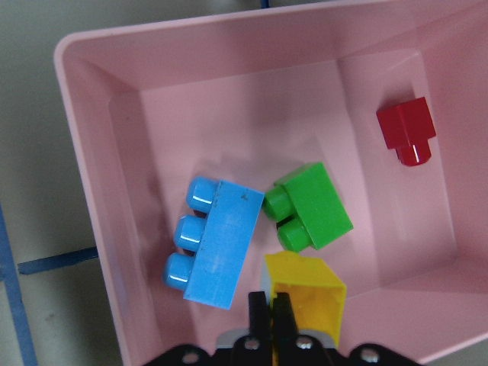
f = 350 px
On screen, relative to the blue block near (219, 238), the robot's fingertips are lower.
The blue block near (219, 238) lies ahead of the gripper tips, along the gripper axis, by 11.4 centimeters.
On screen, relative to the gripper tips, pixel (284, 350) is lower.
